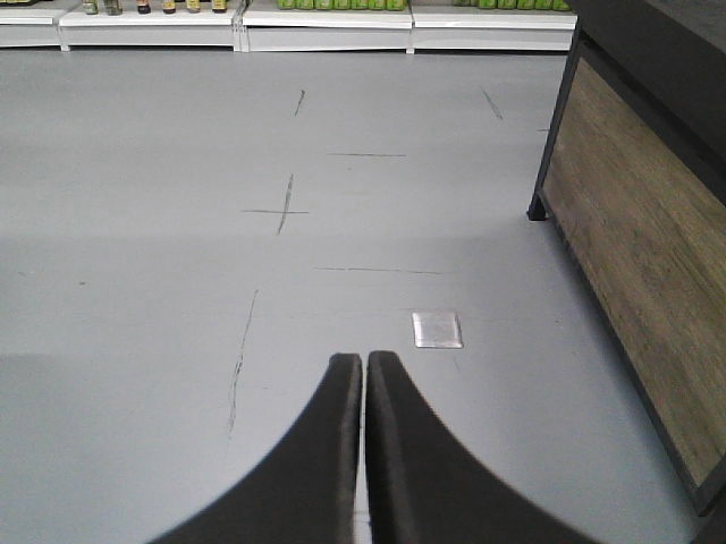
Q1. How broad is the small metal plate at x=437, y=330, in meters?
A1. 0.117

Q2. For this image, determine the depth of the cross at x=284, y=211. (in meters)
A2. 1.837

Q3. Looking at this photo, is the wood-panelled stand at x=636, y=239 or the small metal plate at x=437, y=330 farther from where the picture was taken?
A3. small metal plate

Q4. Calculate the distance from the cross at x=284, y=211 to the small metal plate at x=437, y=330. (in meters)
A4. 0.697

